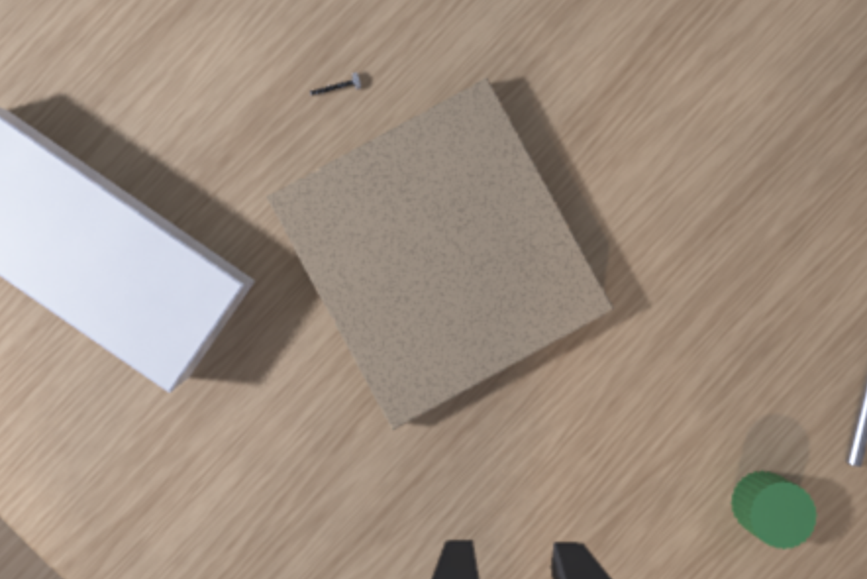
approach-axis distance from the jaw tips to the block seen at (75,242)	246 millimeters
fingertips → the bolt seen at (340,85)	315 millimeters
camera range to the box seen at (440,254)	408 millimeters
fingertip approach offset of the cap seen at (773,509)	220 millimeters
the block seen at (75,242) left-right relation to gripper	Left
